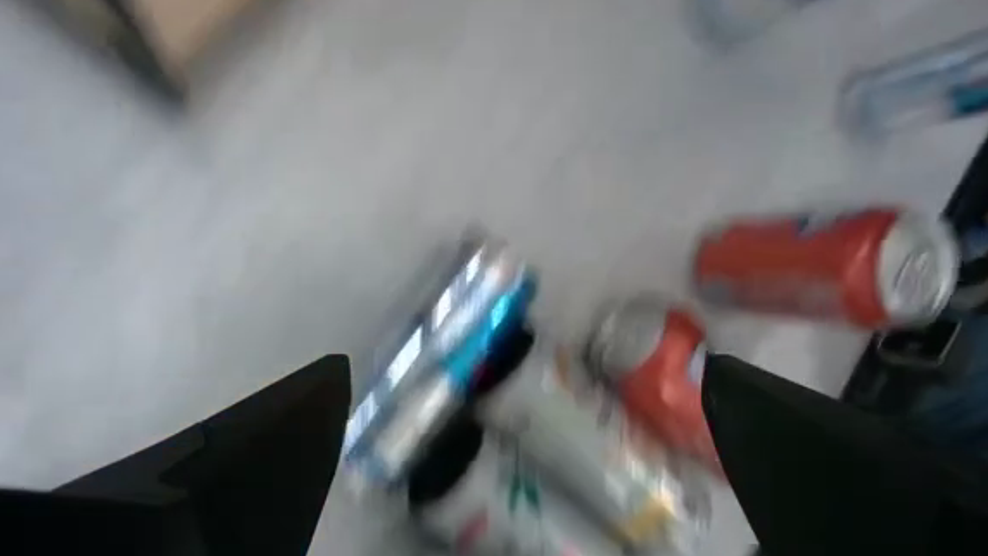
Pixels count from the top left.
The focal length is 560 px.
Prompt: Horizontally in the frame, is the hand to the right or left of the tall can @ (855, 266)?
A: right B: left
Response: B

Prompt: The camera is staying still. Which way should the red can @ (648, 349) move so it's centred from side to side in the photo?
A: right B: left
Response: B

Prompt: Is the gripper's fingertip position past the tall can @ (855, 266) after moving 10 cm forward?
A: Yes B: No
Response: B

